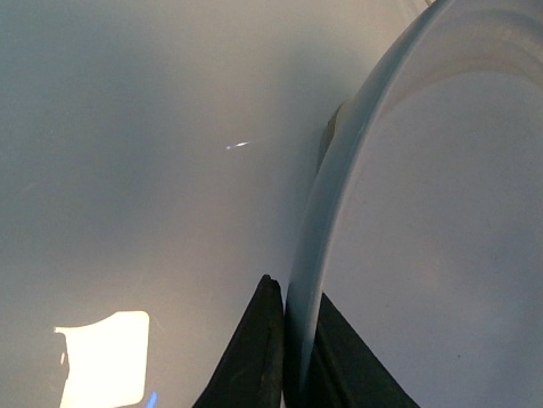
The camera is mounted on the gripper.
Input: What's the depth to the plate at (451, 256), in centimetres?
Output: I'd say 14.7 centimeters.
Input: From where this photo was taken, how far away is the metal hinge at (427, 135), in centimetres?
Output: I'd need a view that shows the metal hinge, and this one doesn't.
